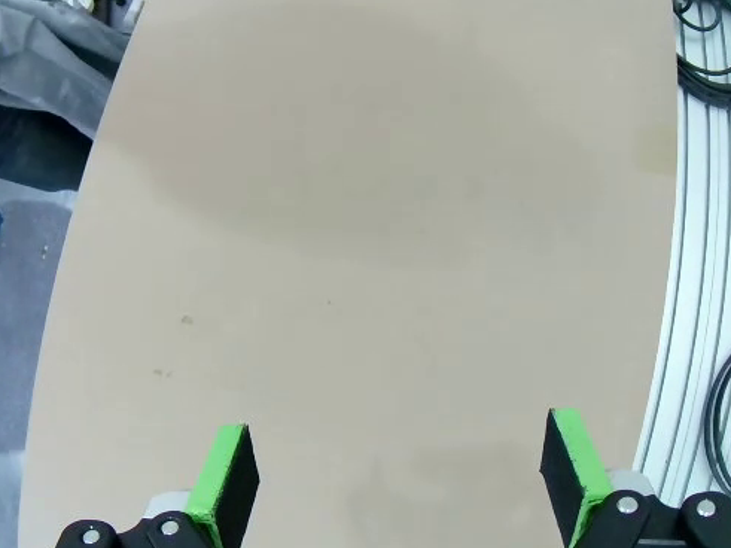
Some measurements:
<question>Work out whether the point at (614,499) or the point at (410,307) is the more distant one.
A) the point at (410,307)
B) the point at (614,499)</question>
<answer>A) the point at (410,307)</answer>
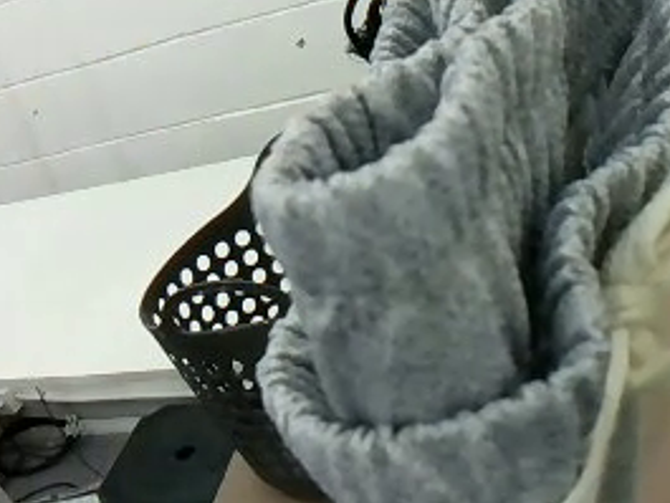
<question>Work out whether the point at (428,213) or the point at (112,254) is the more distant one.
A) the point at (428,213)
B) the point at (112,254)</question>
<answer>B) the point at (112,254)</answer>
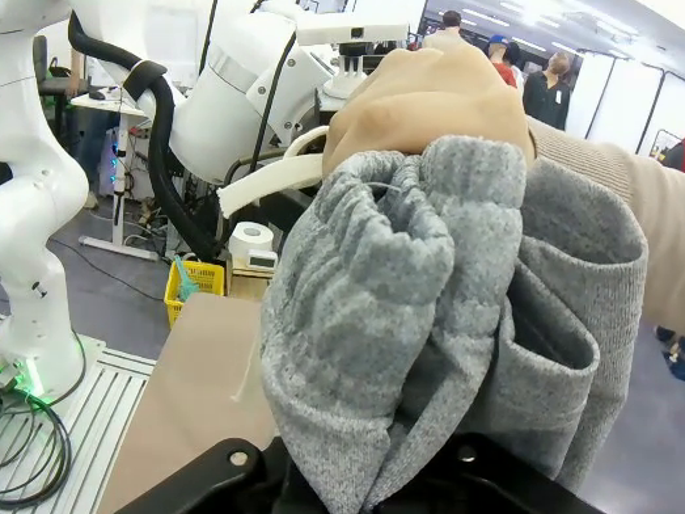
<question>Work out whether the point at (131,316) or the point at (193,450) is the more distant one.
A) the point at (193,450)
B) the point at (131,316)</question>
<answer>B) the point at (131,316)</answer>
